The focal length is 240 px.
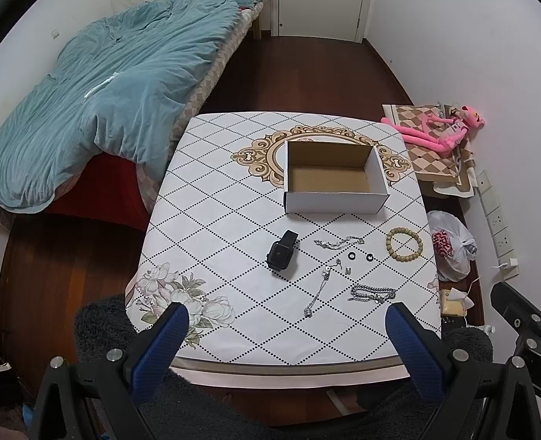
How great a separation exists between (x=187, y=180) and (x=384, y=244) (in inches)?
16.68

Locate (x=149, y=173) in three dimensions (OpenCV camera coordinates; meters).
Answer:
(-0.286, -0.112, 0.507)

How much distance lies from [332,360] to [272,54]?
83.88 inches

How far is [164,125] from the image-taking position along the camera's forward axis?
19.51 inches

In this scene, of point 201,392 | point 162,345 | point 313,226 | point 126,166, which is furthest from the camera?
point 126,166

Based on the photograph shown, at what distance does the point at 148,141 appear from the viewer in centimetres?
46.5

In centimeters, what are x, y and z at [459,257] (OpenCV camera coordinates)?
(68.8, 12.6, 66.8)

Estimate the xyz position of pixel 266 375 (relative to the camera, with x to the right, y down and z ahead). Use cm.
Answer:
(-0.9, 24.4, 32.1)

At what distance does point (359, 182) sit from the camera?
473 millimetres

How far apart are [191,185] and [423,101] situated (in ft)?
4.588

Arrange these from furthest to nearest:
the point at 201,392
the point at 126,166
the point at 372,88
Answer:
the point at 372,88, the point at 126,166, the point at 201,392

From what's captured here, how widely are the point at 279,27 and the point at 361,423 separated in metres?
2.804

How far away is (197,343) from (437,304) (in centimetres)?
43.5

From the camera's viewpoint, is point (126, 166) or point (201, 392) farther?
point (126, 166)

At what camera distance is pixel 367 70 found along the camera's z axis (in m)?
1.578

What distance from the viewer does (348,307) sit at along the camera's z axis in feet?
1.184

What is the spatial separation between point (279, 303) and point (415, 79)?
5.215ft

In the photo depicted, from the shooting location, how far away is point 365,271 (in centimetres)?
38.8

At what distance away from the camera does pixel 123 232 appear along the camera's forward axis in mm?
944

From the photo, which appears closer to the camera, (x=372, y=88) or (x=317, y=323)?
(x=317, y=323)

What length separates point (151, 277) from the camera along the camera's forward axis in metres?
0.394

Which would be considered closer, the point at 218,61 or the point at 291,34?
the point at 218,61

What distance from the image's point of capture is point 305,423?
1.069ft
